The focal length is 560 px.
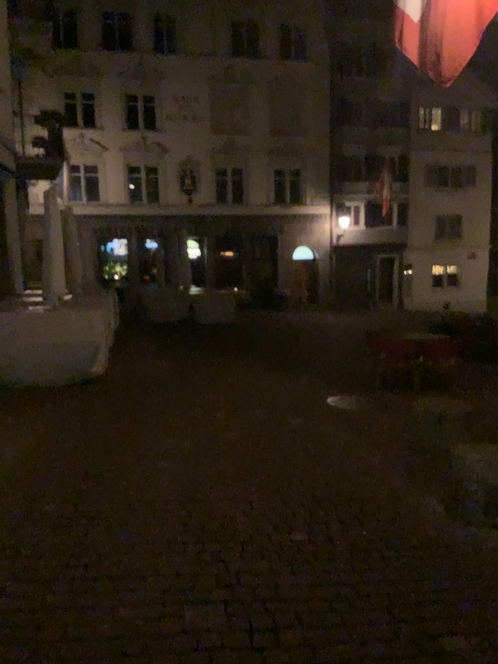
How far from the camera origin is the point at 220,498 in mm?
3619

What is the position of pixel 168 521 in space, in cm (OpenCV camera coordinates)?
(-46, 115, 325)

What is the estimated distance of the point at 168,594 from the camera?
2.53 meters

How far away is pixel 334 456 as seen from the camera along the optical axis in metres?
4.53

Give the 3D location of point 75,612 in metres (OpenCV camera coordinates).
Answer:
(-0.74, 1.24, 2.39)

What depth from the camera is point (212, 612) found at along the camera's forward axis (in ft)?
7.91

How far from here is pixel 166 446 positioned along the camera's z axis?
4609 mm

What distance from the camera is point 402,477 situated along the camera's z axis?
4.10 metres

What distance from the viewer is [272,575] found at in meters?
2.71

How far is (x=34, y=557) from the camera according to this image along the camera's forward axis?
2.81 meters

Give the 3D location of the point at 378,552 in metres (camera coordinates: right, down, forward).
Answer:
(0.70, 1.22, 2.98)

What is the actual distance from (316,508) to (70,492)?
5.21ft

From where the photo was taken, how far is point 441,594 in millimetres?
2604

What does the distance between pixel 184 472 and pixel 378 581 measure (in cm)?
175
